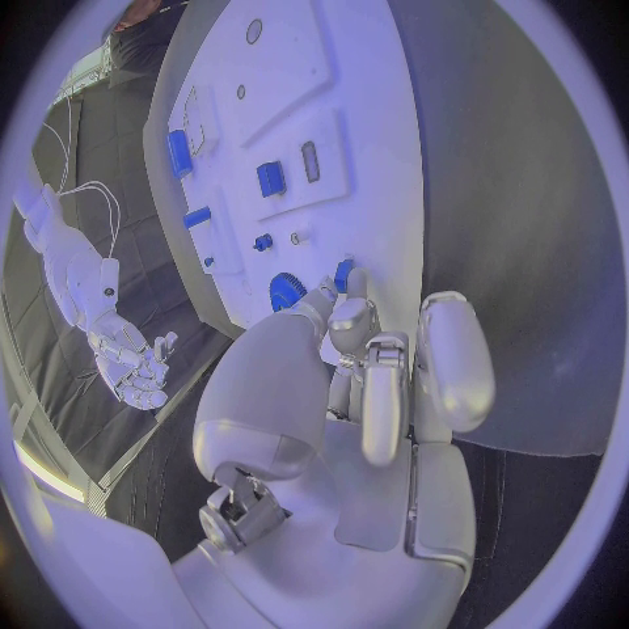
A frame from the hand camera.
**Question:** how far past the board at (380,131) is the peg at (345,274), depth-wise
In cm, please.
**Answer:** approx. 4.9 cm

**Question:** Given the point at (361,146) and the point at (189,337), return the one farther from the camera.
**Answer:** the point at (189,337)

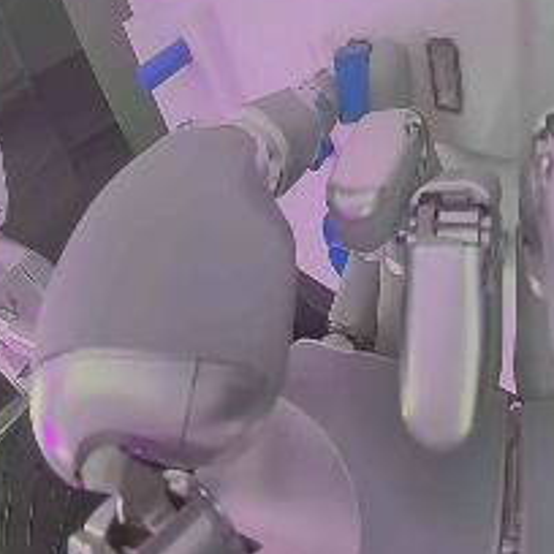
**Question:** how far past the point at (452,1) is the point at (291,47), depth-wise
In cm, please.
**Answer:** approx. 7.2 cm

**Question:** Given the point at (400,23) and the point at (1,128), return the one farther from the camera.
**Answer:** the point at (1,128)

